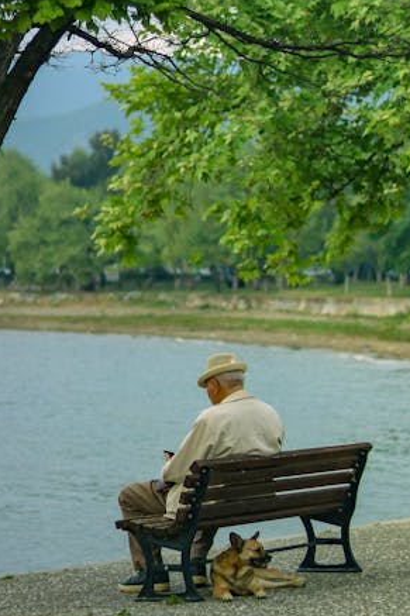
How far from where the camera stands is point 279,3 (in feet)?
58.9

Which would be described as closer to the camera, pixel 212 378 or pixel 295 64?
pixel 212 378

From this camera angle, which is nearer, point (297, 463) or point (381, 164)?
point (297, 463)

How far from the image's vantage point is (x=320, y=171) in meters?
18.6

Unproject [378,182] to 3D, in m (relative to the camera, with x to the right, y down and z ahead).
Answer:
(2.08, -1.51, 18.71)

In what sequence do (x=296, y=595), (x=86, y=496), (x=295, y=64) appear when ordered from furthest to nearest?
1. (x=86, y=496)
2. (x=295, y=64)
3. (x=296, y=595)

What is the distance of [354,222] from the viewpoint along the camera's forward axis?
1925 cm

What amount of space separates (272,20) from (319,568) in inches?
300

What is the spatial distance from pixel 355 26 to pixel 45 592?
6472 mm

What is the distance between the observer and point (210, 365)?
11613mm

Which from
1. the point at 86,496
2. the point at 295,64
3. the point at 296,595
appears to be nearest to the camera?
the point at 296,595

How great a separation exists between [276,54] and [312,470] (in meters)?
7.07

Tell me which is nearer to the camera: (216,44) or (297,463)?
(297,463)

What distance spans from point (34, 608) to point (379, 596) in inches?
127

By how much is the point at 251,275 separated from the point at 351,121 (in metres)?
2.33

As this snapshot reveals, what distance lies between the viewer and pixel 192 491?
11.3 m

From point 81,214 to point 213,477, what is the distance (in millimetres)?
9557

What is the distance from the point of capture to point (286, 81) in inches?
669

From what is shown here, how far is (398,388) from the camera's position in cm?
6497

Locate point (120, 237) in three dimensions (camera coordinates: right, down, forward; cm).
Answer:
(-105, -88, 1942)

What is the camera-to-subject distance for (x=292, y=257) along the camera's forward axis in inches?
786

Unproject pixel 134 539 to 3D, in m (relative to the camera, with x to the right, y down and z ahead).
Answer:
(-0.54, 1.77, 12.13)

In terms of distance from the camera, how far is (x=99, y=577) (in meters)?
14.9
